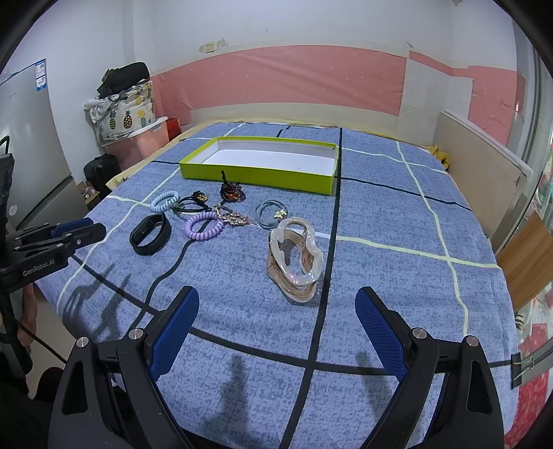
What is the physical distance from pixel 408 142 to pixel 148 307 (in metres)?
1.69

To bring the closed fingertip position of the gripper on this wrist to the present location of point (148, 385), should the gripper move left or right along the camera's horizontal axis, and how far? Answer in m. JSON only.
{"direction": "left", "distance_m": 0.040}

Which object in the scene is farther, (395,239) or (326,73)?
(326,73)

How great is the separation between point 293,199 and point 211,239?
0.13 meters

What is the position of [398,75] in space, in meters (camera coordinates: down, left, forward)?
(-1.045, -0.820, 0.951)

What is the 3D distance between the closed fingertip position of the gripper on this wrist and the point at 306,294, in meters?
0.07

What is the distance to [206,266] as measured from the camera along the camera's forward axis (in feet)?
0.72

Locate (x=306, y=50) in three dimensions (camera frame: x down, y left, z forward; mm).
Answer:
(-1238, -211, 1049)

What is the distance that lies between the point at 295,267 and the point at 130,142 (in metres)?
1.57

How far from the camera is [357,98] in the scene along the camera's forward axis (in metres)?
1.19

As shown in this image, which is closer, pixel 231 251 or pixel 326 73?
pixel 231 251

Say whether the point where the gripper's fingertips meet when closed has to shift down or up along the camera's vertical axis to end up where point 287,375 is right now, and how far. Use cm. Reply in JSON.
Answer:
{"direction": "down", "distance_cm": 7.2}

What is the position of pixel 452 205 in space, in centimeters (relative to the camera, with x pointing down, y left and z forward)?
(-5.2, -34.1, 30.3)

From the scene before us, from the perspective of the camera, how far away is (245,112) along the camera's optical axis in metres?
1.52

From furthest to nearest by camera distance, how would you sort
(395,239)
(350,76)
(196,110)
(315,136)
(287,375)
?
1. (196,110)
2. (350,76)
3. (315,136)
4. (395,239)
5. (287,375)

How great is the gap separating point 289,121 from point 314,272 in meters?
1.57

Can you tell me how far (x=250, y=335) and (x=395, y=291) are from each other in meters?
0.15

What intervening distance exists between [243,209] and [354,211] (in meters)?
0.16

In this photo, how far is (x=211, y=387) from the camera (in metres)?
0.12

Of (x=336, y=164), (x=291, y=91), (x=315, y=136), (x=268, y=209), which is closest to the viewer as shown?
(x=268, y=209)

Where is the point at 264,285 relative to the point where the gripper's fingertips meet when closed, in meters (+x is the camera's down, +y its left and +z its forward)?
(0.016, 0.012, 0.076)

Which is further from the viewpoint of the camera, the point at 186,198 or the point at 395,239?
the point at 186,198

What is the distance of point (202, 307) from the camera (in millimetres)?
179

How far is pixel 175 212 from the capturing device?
29.4 centimetres

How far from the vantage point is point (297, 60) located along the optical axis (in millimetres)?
1118

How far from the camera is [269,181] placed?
13.11 inches

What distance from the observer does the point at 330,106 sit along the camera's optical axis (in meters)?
1.30
